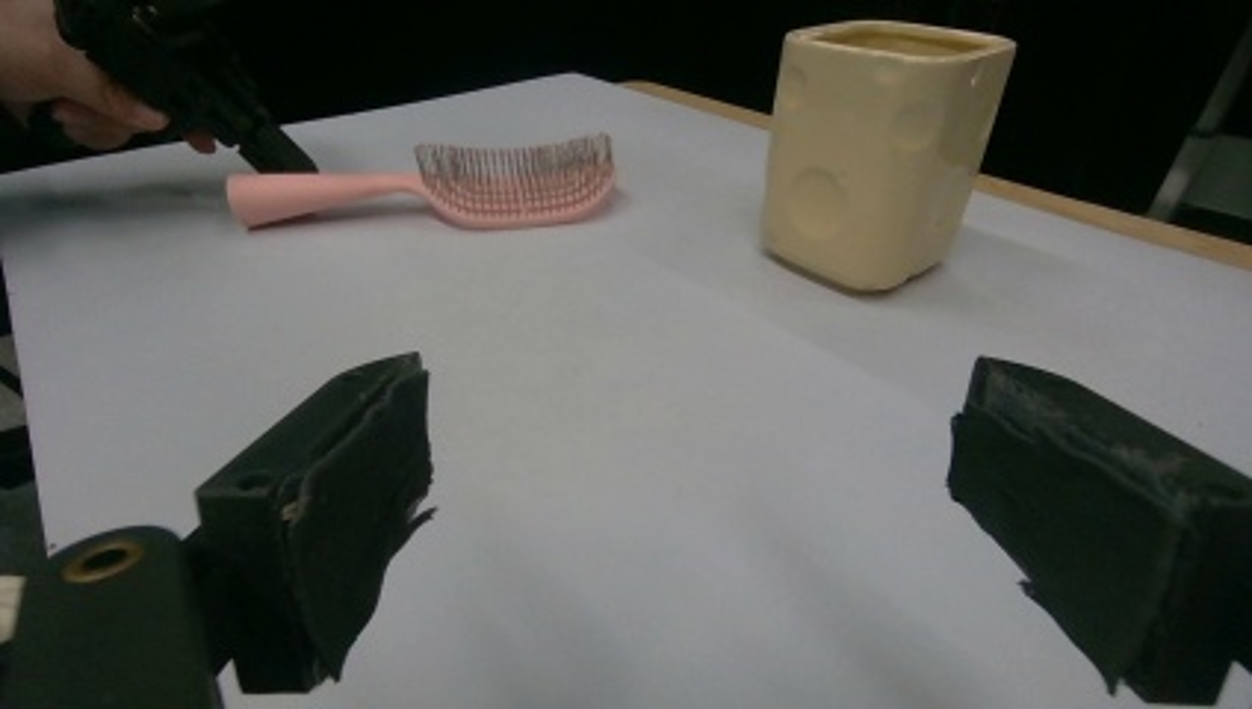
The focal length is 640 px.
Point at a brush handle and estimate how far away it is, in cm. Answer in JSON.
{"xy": [273, 199], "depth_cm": 36.7}
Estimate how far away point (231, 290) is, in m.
0.321
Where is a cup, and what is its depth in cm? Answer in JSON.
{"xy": [890, 93], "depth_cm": 25.7}
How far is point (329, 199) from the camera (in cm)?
37.8
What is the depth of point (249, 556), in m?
0.062
